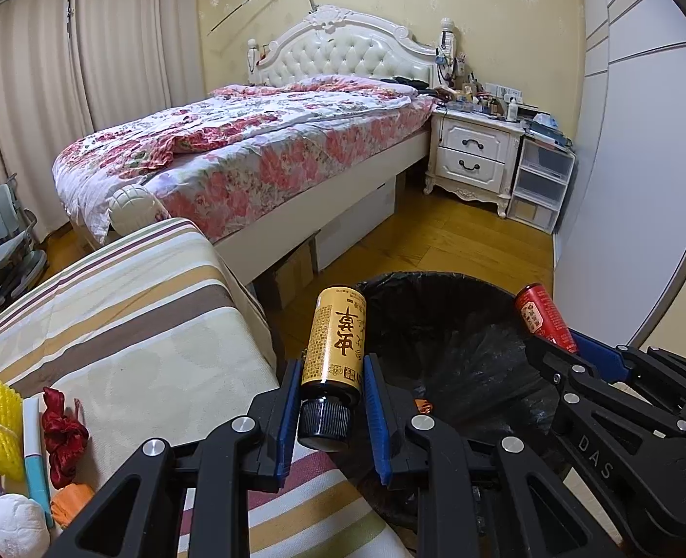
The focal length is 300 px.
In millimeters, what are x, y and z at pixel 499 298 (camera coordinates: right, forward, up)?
(178, 305, -20)

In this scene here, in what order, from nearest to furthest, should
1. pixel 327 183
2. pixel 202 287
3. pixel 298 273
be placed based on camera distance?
pixel 202 287 < pixel 327 183 < pixel 298 273

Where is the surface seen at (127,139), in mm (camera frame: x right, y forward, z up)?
(-946, 966, 638)

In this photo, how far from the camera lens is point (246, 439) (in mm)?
67

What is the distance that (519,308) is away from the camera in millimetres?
158

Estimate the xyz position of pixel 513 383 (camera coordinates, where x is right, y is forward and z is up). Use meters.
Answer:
(0.187, 0.273, -0.111)

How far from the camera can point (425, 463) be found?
0.06 metres

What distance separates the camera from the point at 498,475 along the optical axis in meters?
0.06

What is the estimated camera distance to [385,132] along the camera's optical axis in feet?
3.71

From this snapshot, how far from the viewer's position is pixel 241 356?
0.17m

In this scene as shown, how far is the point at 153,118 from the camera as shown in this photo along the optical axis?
59.32 inches

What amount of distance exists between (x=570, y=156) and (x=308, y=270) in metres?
1.49

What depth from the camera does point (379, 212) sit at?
1432mm

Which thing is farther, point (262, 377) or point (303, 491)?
point (262, 377)

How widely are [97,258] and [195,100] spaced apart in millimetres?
3060

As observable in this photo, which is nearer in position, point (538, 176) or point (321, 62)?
point (538, 176)

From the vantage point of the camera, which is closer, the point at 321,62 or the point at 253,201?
the point at 253,201

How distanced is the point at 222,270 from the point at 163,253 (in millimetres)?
68

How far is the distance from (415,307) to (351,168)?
2.674 feet

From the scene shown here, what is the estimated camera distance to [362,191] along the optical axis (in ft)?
3.83

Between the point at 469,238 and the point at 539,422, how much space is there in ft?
4.31

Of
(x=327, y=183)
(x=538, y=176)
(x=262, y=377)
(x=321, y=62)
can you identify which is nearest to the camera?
(x=262, y=377)

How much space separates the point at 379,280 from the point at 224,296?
0.529 ft
